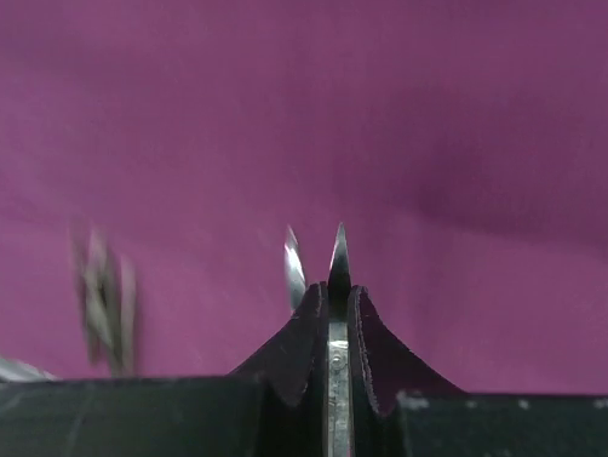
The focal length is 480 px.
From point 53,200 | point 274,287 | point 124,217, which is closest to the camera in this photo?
point 274,287

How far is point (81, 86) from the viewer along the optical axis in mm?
212

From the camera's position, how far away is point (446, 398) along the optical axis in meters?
0.032

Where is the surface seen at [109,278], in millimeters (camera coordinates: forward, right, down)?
(282, -111, 29)

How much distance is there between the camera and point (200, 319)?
0.264 metres

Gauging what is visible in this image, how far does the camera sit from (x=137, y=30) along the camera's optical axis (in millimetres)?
183

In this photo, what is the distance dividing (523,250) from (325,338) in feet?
0.302

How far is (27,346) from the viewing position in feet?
1.266

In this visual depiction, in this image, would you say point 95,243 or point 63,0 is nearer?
point 63,0

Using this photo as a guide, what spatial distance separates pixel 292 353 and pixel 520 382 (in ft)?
0.454

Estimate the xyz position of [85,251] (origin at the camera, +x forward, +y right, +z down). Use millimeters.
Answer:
(278, -123, 13)

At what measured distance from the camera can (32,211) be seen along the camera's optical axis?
281 millimetres

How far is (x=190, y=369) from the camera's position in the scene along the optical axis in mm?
295

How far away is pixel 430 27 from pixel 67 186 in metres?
0.200

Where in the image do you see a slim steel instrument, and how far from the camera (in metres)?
(338, 263), 0.143 metres

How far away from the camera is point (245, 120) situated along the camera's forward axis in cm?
18.2

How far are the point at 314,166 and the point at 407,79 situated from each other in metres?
0.049

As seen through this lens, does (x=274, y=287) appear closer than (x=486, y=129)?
No
